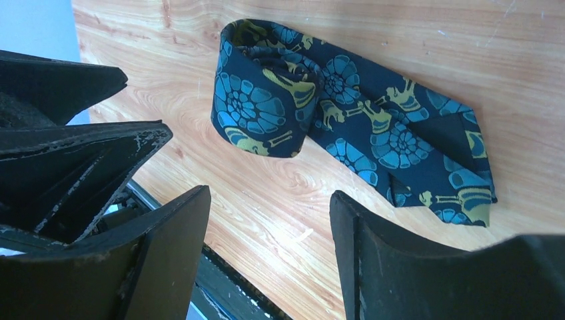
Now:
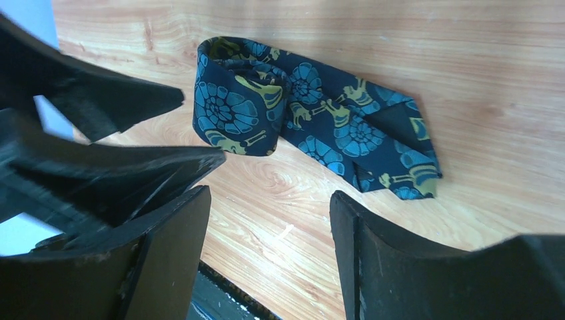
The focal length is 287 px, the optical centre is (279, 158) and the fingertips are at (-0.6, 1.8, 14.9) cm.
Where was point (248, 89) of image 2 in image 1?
[277, 85]
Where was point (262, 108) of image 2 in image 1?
[290, 107]
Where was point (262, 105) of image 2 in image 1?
[292, 103]
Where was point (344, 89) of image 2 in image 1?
[387, 90]
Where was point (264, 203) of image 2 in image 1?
[282, 203]
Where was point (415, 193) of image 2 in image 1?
[462, 218]
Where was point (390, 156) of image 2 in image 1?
[435, 173]
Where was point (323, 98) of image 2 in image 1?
[361, 98]
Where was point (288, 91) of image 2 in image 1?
[321, 87]
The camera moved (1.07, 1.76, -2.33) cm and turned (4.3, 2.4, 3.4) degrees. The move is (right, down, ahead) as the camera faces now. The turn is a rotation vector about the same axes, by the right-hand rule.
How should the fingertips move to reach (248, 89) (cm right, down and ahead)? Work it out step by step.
Same point in image 1: (277, 85)
Lens distortion: small
Corrected for the turn = (277, 85) rotated by (-4.3, -2.4, -3.4) degrees = (261, 108)
Parallax in y = 108 − 89 = 19 px
Pixels from centre = 108 − 158 = -50 px
Depth = (focal length × move down − pixels from centre × move ahead) / parallax = (287 × 1.76 − (-50) × (-2.33)) / 19 = (505.12 − 116.5) / 19 = 388.62 / 19 = 20.5 cm
Right of the camera = (x − centre x) × depth / focal length = (248 − 279) × 20.5 / 287 = -2.2 cm
Down from the camera = (y − centre y) × depth / focal length = (89 − 158) × 20.5 / 287 = -4.9 cm
Offset = (right, down, depth) − fingertips = (-2.2, -4.9, 20.5) − (-0.6, 1.8, 14.9) = (-1.6, -6.7, 5.6) cm
Between the fingers? no
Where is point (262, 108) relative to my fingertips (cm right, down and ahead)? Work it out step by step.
Same point in image 1: (290, 107)
Lens distortion: small
Corrected for the turn = (290, 107) rotated by (-4.3, -2.4, -3.4) degrees = (276, 129)
Parallax in y = 129 − 108 = 21 px
Pixels from centre = 129 − 158 = -29 px
Depth = (focal length × move down − pixels from centre × move ahead) / parallax = (287 × 1.76 − (-29) × (-2.33)) / 21 = (505.12 − 67.57) / 21 = 437.55 / 21 = 20.8 cm
Right of the camera = (x − centre x) × depth / focal length = (262 − 279) × 20.8 / 287 = -1.2 cm
Down from the camera = (y − centre y) × depth / focal length = (108 − 158) × 20.8 / 287 = -3.6 cm
Offset = (right, down, depth) − fingertips = (-1.2, -3.6, 20.8) − (-0.6, 1.8, 14.9) = (-0.6, -5.4, 5.9) cm
Between the fingers? no
